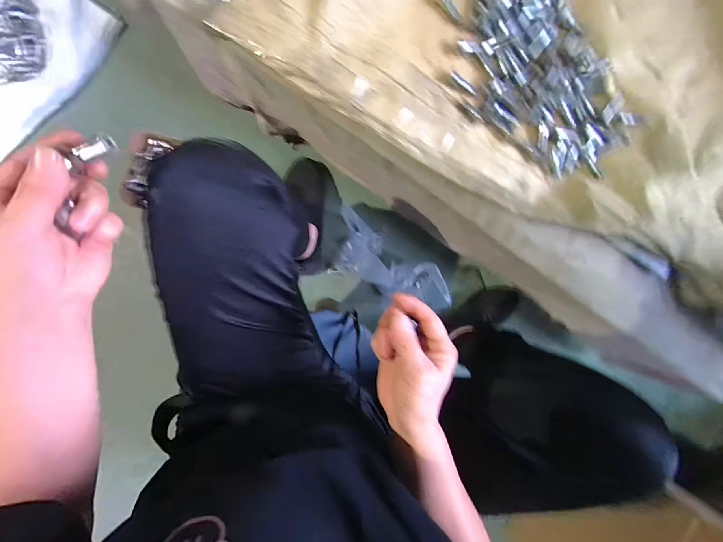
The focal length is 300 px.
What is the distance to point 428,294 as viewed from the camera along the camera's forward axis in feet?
2.070

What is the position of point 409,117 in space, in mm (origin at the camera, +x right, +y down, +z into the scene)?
(57, -185, 366)

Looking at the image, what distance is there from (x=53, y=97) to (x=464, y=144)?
82.4 centimetres

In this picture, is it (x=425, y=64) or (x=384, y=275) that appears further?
(x=384, y=275)

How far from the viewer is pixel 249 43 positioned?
34.8 cm

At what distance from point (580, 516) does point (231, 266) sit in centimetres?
93.2

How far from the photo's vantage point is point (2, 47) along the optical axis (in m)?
0.603

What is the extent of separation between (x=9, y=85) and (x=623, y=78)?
1076 mm

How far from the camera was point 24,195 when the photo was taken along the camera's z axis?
18.2cm

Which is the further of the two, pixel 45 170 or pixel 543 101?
pixel 543 101

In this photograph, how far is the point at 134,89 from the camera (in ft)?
2.147

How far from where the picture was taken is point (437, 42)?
0.375 metres

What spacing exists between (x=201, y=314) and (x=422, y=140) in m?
0.317

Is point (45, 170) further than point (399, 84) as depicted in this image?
No

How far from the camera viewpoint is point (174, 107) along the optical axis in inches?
26.72

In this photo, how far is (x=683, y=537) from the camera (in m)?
0.525

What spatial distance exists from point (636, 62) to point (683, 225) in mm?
212

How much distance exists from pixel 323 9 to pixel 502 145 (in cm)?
26.5

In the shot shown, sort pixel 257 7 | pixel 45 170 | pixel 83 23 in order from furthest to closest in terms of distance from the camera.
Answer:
pixel 83 23 → pixel 257 7 → pixel 45 170

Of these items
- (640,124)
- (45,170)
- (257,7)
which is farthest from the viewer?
(640,124)

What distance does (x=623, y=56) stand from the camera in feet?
1.233

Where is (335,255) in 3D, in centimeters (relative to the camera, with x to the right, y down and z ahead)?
(-5.9, -3.4, 68.9)

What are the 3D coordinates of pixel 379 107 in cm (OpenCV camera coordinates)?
(2.2, -19.7, 36.6)
